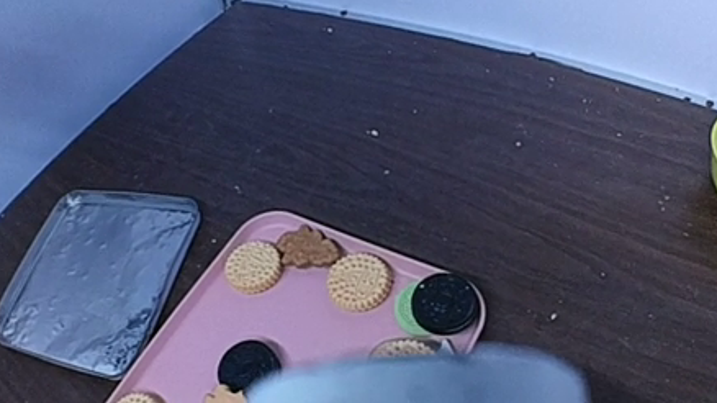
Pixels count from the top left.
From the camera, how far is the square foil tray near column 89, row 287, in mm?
441 millimeters
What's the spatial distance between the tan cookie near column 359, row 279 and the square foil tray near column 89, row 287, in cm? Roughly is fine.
26 centimeters
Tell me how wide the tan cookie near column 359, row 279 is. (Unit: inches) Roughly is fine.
2 inches
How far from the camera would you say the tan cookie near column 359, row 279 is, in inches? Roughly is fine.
16 inches
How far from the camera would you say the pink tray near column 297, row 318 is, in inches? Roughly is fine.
16 inches
